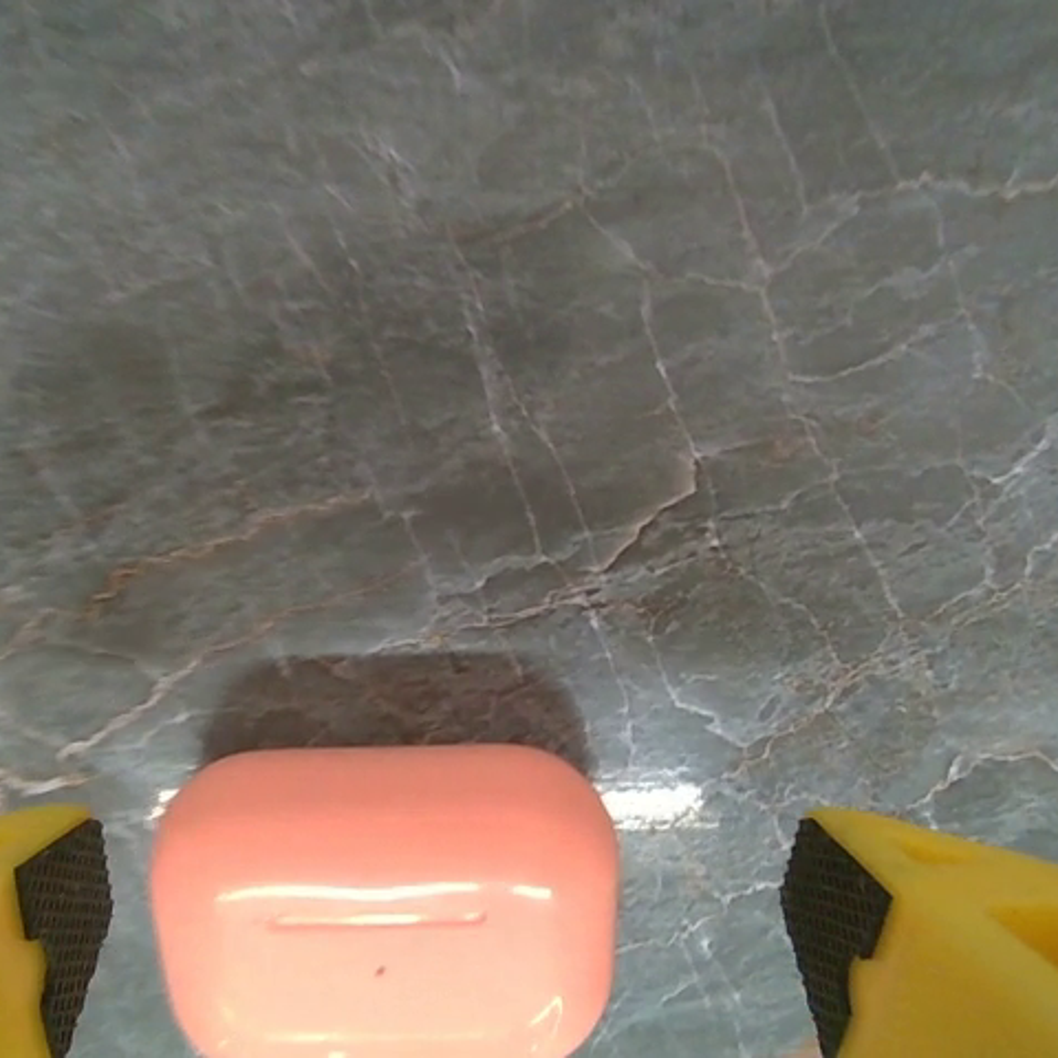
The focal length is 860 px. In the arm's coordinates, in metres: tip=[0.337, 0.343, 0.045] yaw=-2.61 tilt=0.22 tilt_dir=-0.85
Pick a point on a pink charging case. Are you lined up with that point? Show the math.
Pink charging case: pixel (386, 891)
Spot straight below the gripper: (449, 797)
Gap right in the picture ≈ -0.007 m
Gap up in the picture ≈ -0.011 m
Picture right, in the arm's axes = (cos(yaw), sin(yaw)) = (cos(-2.61), sin(-2.61)) = (-0.862, -0.507)
Picture up, in the arm's axes = (-sin(yaw), cos(yaw)) = (0.507, -0.862)
Move = gap right * picture right + gap up * picture up = -0.007 * (-0.862, -0.507) + (-0.011) * (0.507, -0.862) = (0.000, 0.013) m
Target = tip + move = (0.337, 0.343) + (0.000, 0.013) = (0.337, 0.356) m
Length of the move = sqrt(0.000^2 + 0.013^2) = 0.013 m
Lined up (within 0.02 m)? 0.013 < 0.02, so yes
